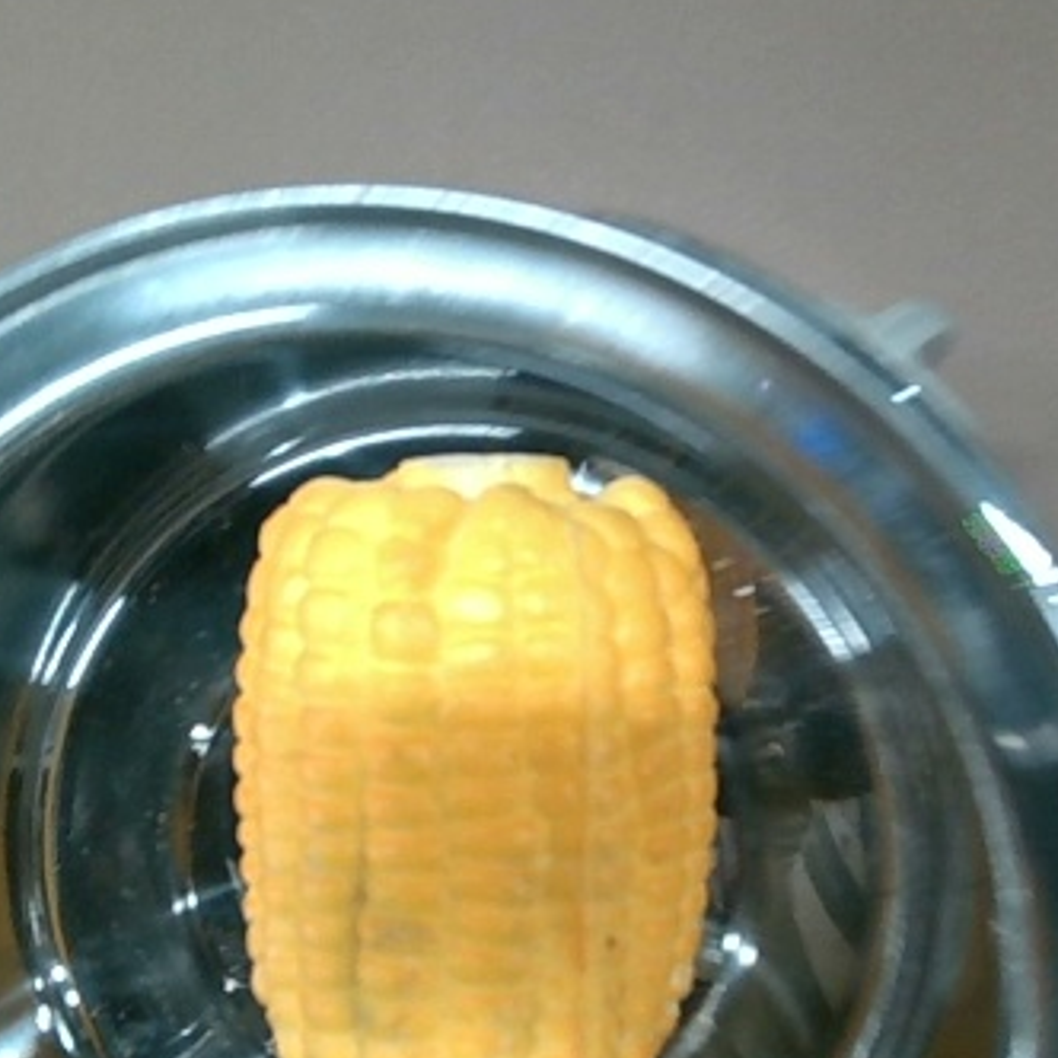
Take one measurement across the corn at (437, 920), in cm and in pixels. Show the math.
True size ≈ 4.8 cm
Edge pixels: (246, 920), (702, 920)
Size in the image = 702 - 246 = 456 px
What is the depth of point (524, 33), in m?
0.31
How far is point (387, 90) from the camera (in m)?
0.31
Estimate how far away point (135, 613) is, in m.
0.24
